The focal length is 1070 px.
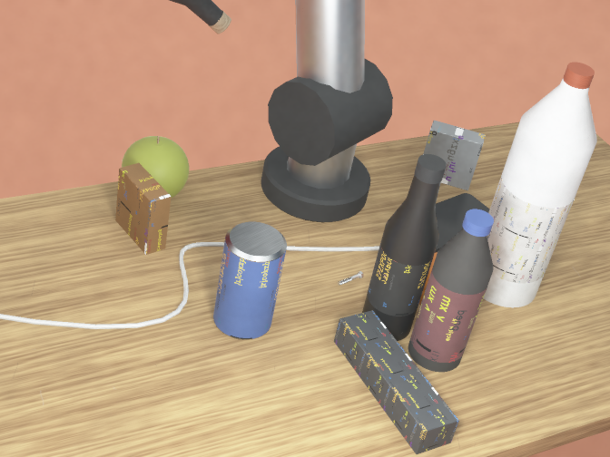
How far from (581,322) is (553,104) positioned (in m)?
0.30

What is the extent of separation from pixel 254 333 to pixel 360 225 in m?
0.27

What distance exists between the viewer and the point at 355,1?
1254mm

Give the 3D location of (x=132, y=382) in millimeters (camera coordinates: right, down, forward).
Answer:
(-179, 160, 1109)

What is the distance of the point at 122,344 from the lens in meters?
1.15

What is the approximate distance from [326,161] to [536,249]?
287mm

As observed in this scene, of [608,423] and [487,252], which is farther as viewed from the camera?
[608,423]

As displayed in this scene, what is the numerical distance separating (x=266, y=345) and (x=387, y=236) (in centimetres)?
18.2

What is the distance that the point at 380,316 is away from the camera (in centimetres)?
120.2

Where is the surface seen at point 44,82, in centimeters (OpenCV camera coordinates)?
(-64.3, -36.0, 264.3)

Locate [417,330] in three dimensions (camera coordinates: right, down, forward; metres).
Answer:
(0.125, 0.114, 1.187)

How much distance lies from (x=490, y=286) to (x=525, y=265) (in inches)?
2.17

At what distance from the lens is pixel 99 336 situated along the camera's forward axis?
115.2 cm

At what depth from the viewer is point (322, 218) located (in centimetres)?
136.9

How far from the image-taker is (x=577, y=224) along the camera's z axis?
57.90 inches

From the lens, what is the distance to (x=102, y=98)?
2.63 metres

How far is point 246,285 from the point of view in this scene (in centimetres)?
113.0

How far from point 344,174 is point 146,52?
1.59 meters

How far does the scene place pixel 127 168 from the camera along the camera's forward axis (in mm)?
1264
